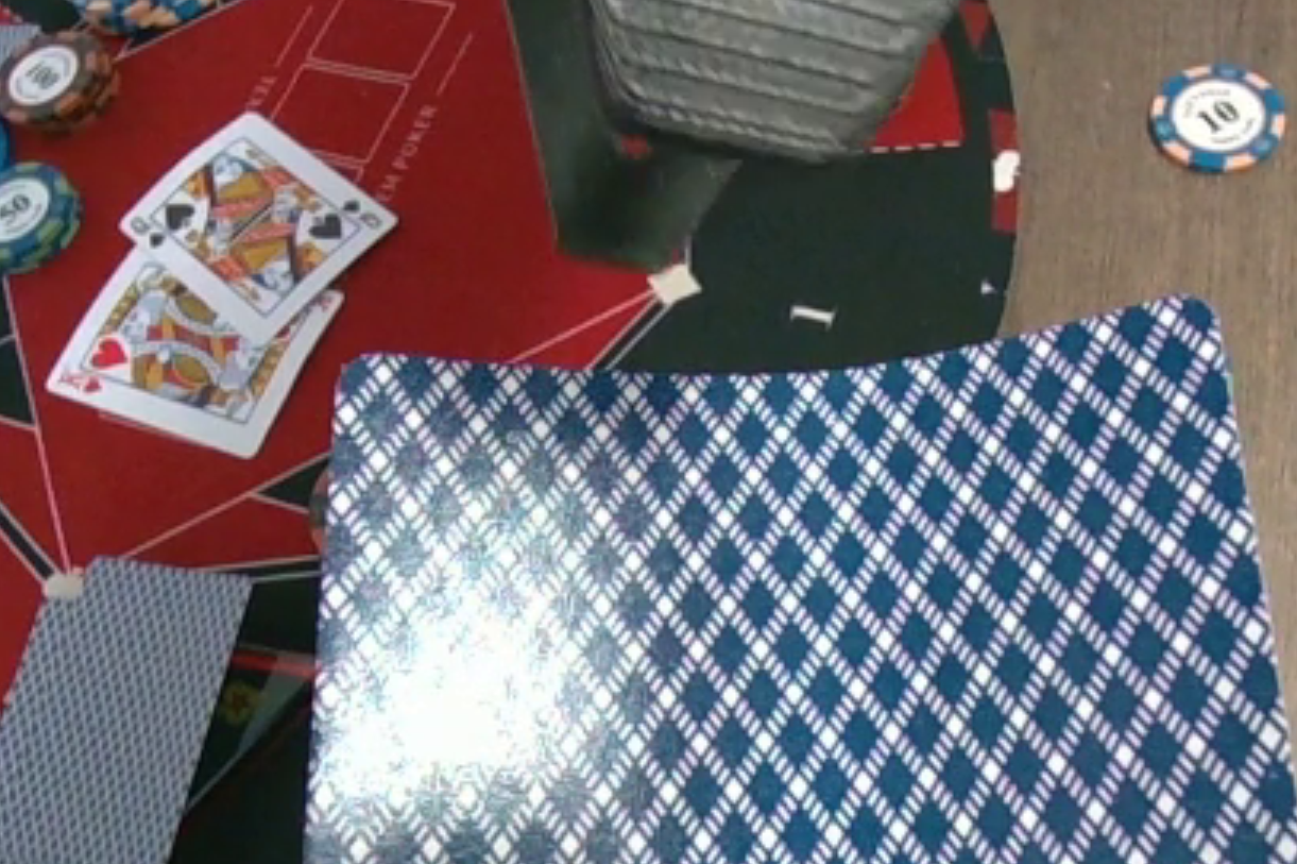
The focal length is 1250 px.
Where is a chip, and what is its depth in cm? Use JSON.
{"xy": [1215, 119], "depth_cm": 38.4}
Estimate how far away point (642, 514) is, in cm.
8.2
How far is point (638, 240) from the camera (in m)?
0.164
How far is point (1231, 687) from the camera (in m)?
0.075
